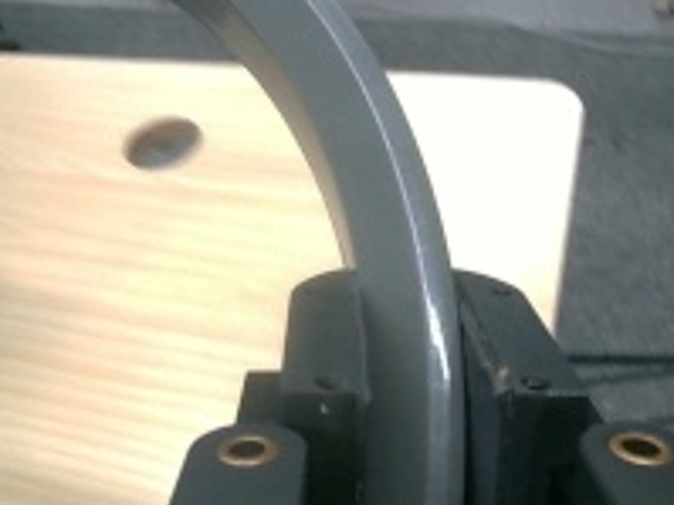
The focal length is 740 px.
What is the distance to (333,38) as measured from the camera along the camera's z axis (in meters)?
0.11

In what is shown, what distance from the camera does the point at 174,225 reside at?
1.373ft

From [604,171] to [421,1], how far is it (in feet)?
2.21

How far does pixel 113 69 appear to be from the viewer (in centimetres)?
53.6

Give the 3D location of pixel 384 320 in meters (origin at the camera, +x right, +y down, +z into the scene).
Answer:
(0.006, 0.009, 0.094)

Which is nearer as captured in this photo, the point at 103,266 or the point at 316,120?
the point at 316,120

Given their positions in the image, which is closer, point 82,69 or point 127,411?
point 127,411

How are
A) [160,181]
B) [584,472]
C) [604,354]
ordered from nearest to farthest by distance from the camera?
[584,472], [160,181], [604,354]

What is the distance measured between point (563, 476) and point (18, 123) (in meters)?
0.51

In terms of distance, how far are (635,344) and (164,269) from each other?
33.88 inches

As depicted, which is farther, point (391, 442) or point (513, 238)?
point (513, 238)

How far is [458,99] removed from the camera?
458 mm

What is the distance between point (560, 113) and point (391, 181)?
0.37 m

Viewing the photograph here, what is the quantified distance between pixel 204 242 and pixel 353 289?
0.32 meters

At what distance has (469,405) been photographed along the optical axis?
0.288ft

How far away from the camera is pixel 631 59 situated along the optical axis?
4.899ft

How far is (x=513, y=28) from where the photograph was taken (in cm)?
161.7

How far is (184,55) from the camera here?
1.71 metres

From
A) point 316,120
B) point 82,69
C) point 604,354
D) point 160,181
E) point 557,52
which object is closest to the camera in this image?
point 316,120

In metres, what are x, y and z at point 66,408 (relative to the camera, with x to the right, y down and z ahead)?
(-0.128, 0.074, 0.345)

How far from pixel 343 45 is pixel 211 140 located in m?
0.36

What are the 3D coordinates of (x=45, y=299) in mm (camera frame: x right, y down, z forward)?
(-157, 26, 395)

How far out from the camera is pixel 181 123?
1.585 ft
